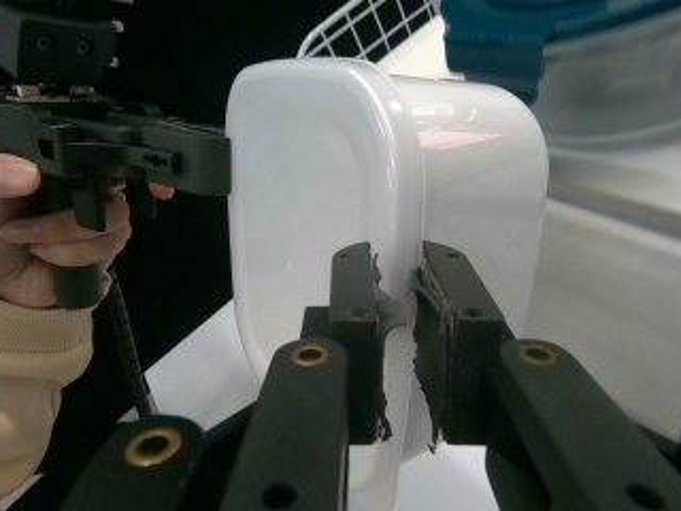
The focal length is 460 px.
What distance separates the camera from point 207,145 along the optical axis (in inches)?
7.38

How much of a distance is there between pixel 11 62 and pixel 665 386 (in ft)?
1.34

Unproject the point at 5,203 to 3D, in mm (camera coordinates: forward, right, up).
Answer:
(236, -167, 26)

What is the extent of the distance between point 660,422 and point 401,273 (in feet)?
0.90

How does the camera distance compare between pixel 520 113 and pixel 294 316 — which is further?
pixel 294 316

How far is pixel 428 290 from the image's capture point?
0.09m

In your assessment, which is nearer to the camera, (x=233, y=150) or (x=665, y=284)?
(x=233, y=150)

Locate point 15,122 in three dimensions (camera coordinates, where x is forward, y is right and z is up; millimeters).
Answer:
(203, -140, 57)

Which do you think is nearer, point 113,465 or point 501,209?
point 113,465

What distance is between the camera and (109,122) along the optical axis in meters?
0.23

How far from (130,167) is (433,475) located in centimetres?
29.1

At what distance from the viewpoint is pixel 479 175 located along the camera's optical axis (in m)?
0.13

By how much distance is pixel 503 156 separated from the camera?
138mm

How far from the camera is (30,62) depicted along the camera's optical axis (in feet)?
0.72

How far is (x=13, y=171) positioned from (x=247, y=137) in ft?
0.35

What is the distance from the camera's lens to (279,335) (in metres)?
0.20

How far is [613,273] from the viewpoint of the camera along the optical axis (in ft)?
1.19
